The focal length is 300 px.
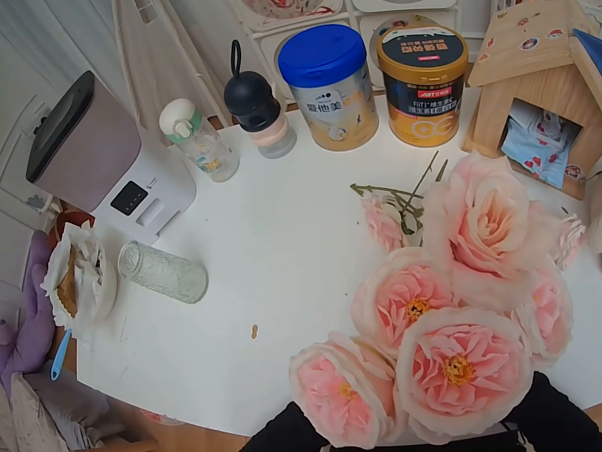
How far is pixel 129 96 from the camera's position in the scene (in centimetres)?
136.0

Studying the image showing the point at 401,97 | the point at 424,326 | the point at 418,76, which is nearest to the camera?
the point at 424,326

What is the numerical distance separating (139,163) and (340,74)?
0.353 metres

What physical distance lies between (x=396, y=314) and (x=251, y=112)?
39.2 cm

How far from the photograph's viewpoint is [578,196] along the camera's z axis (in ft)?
1.073

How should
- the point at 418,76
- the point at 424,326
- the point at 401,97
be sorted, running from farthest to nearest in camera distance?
1. the point at 401,97
2. the point at 418,76
3. the point at 424,326

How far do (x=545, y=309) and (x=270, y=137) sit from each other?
0.469m

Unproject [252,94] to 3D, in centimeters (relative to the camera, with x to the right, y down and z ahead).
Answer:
(-8.2, -20.6, 44.1)

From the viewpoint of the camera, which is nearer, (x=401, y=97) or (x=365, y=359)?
(x=365, y=359)

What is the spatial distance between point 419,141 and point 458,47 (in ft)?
0.579

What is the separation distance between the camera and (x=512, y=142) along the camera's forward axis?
1.141 ft

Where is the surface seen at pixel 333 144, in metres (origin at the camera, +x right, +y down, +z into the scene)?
(0.054, -0.140, 0.507)

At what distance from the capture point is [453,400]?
0.435 feet

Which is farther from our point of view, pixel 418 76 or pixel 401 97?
pixel 401 97

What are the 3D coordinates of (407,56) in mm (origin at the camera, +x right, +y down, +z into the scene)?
(131, -226, 334)

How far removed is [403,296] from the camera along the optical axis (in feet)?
0.652

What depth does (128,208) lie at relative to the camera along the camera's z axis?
0.490m

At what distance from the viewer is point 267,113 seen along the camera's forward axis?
0.473m

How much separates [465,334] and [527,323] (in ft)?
0.123

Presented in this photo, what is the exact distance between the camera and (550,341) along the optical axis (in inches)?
5.17

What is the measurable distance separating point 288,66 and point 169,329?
47.8 centimetres

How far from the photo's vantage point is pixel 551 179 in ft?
1.047
